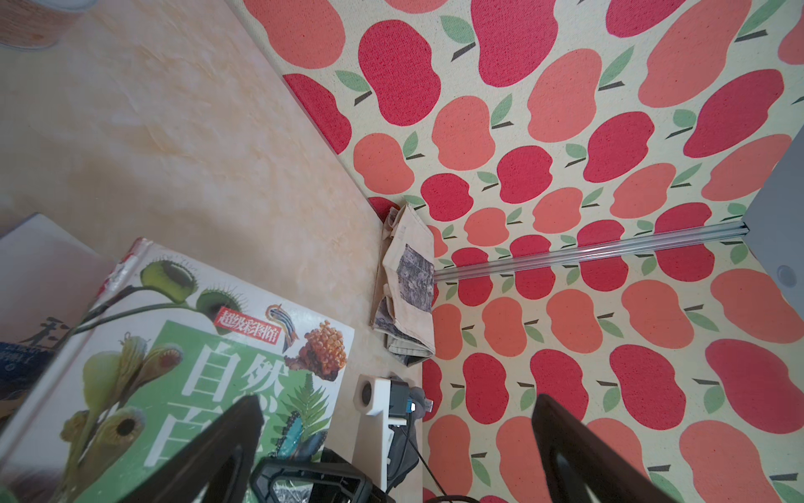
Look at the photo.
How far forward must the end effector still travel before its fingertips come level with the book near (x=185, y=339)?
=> about 6.7 cm
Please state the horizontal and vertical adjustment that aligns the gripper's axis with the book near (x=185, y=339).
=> 13.0 cm to the left; 3.7 cm down
